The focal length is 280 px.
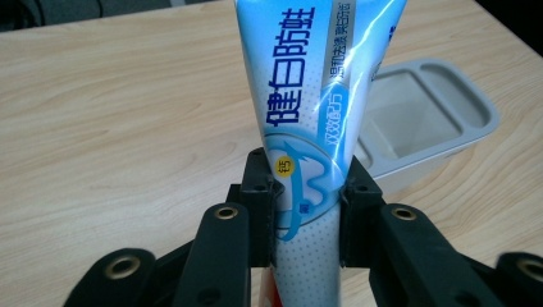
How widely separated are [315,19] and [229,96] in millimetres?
255

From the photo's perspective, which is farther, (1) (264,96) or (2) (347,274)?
(2) (347,274)

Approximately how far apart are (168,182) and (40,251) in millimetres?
111

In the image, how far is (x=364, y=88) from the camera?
80 millimetres

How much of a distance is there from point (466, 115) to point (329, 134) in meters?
0.194

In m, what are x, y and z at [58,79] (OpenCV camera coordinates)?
(-0.236, -0.082, 0.304)

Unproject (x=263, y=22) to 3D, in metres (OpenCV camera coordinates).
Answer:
(-0.002, -0.037, 0.078)

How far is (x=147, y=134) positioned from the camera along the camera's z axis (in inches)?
11.25

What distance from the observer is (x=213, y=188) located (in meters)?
0.267

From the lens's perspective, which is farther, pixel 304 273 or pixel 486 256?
pixel 486 256

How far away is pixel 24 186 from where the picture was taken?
0.806 ft

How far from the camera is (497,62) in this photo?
417 millimetres

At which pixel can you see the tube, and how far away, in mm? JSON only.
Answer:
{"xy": [314, 115], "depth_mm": 80}

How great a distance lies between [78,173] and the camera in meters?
0.257

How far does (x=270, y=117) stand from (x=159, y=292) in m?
0.052

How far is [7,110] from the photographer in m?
0.279

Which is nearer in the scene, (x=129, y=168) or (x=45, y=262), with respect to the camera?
(x=45, y=262)

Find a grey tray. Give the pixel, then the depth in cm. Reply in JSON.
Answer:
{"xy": [423, 115], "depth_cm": 21.5}

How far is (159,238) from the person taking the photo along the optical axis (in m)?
0.239
